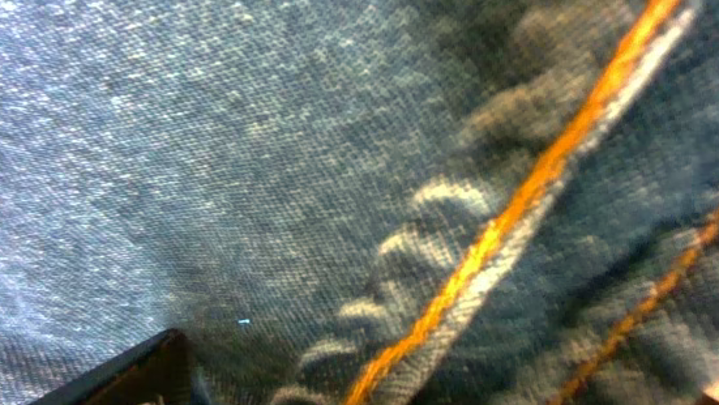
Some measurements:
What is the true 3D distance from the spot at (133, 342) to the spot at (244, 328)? Close to 2.7 cm.
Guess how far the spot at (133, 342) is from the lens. The spot at (133, 342) sits about 9.8 cm away.
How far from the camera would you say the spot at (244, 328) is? It's about 9.5 cm away.
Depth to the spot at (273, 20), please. Its depth is about 8.0 cm.
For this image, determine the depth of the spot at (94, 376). Estimated at 7.0 cm.
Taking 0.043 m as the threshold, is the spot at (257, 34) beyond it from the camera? yes
